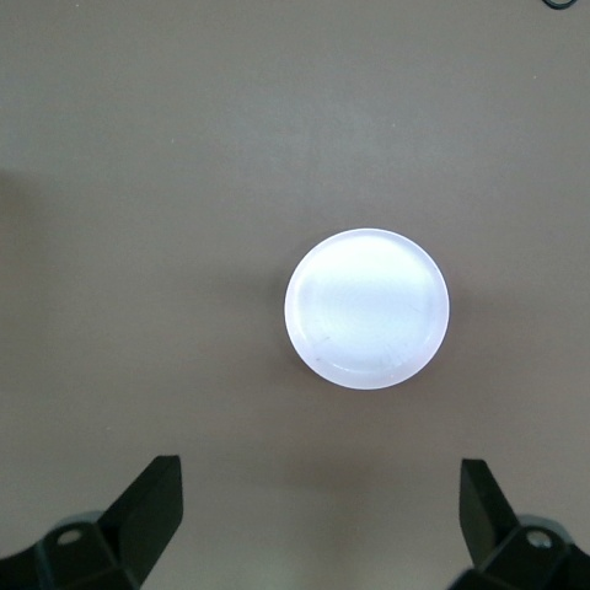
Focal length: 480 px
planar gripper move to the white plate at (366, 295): 2.6 cm right, then 1.7 cm up
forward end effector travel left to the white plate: 38.4 cm
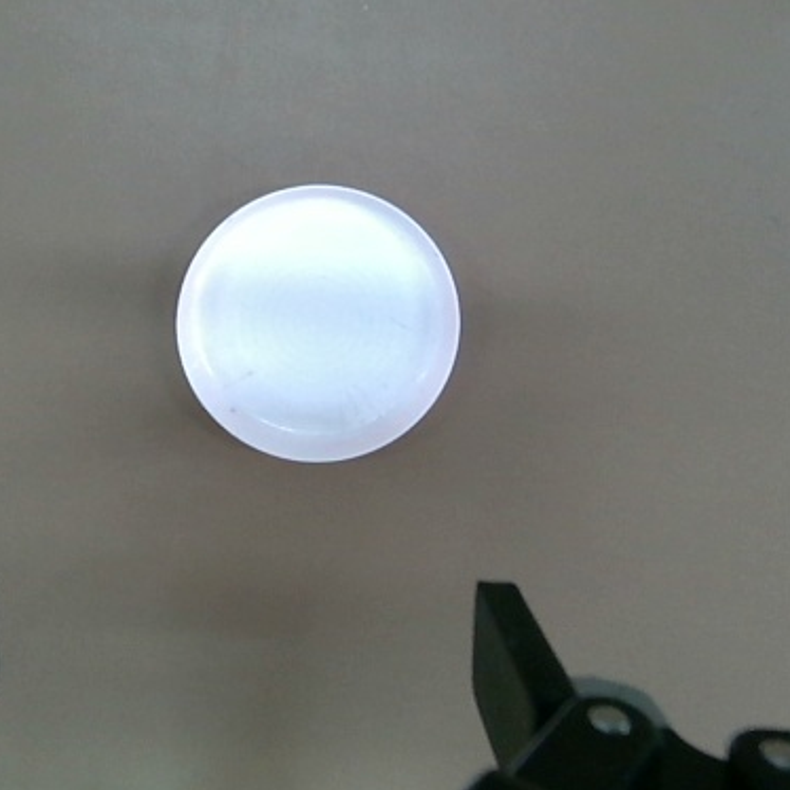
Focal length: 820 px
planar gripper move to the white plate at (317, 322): 2.8 cm right, then 0.3 cm up
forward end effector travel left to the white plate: 38.5 cm
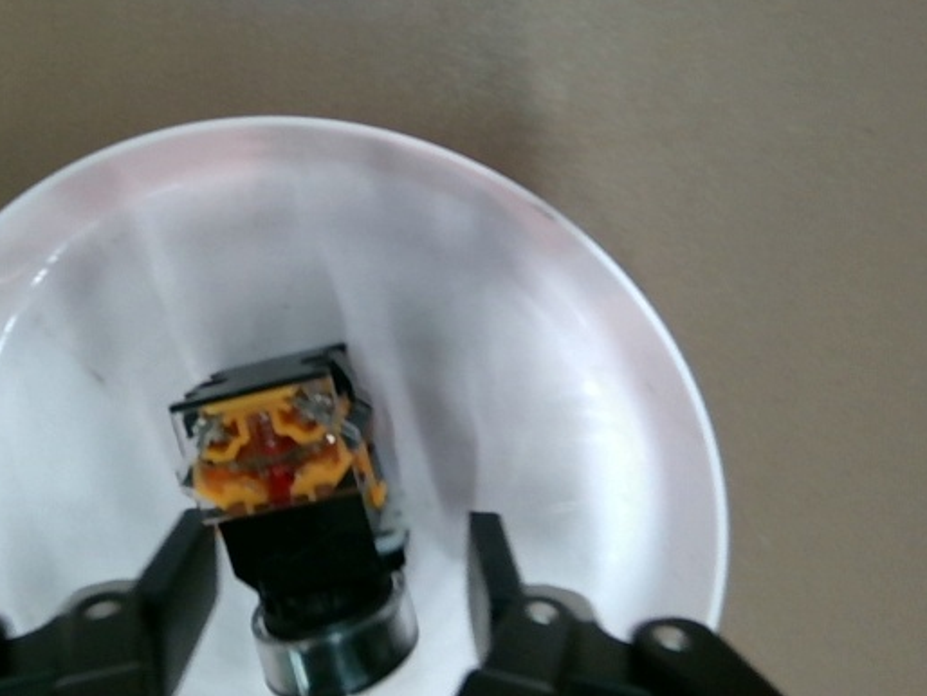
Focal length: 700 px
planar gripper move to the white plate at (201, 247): 3.0 cm left, then 7.1 cm up
